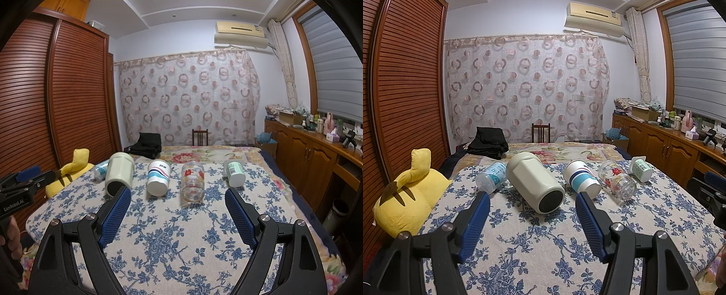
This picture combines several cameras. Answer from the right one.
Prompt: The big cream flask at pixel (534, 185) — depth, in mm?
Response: 290 mm.

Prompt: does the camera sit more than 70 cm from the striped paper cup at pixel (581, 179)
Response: Nope.

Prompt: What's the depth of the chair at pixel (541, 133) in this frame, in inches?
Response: 86.9 in.

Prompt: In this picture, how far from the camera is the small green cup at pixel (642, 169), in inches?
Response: 15.8 in.

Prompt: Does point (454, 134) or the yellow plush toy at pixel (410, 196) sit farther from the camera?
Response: Point (454, 134).

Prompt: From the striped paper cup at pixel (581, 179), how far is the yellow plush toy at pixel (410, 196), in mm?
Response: 590 mm.

